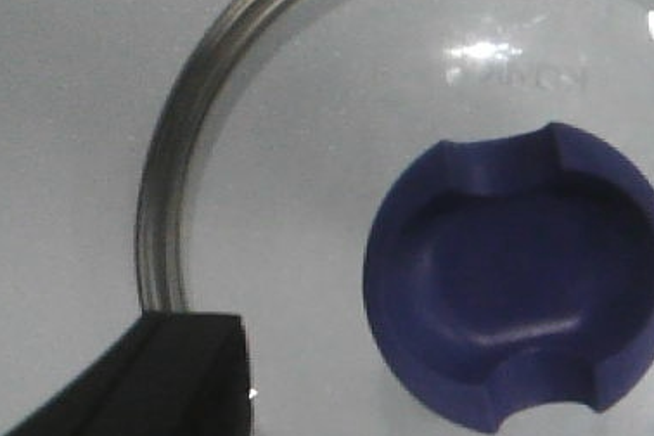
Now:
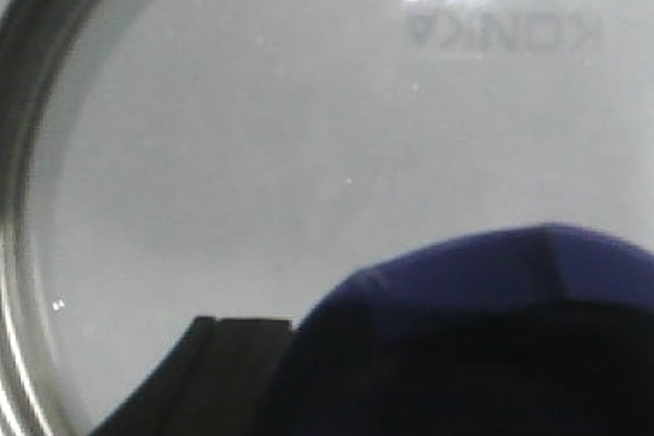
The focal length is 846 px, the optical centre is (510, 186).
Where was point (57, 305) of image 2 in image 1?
[210, 245]
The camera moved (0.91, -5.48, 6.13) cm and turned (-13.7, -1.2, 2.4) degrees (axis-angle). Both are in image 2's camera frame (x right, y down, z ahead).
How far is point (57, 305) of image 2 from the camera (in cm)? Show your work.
Match in image 1: (210, 245)
Lens distortion: small
Corrected for the turn = (210, 245) rotated by (13.7, 1.2, -2.4) degrees = (225, 54)
Shift in y = 54 - 305 = -251 px
Pixels from centre = 54 - 186 = -132 px
Depth = (focal length · move down - pixels from centre · move ahead) / shift = (846 · (-5.48) - (-132) · 6.13) / (-251) = (-4636.08 - (-809.16)) / (-251) = -3826.92 / (-251) = 15.2 cm
